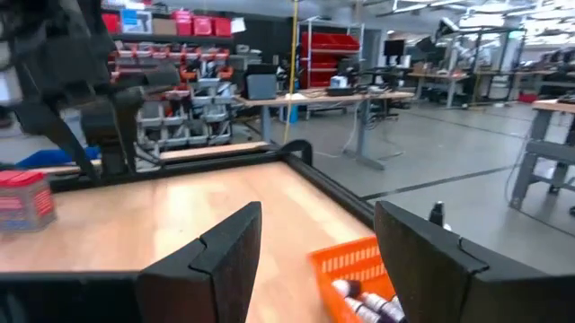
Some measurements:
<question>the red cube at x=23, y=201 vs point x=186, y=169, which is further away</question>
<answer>I'd go with point x=186, y=169.</answer>
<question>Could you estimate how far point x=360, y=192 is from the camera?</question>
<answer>2.50 m or so.</answer>
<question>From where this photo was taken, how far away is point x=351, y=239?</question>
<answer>0.42 m or so.</answer>
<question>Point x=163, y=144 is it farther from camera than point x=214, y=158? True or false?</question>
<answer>true</answer>
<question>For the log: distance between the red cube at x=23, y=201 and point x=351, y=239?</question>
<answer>My estimate is 0.47 m.</answer>
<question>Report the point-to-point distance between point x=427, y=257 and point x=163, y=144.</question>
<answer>Looks like 2.20 m.</answer>
